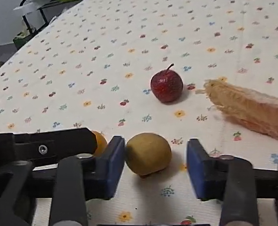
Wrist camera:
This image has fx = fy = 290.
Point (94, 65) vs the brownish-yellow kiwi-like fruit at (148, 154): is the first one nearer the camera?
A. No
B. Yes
A
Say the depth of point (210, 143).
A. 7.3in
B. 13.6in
A
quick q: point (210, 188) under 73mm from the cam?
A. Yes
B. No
B
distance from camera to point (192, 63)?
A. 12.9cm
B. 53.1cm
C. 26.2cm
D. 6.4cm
C
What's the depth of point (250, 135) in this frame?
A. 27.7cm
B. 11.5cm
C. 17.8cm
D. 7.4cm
C
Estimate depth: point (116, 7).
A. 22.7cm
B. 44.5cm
B
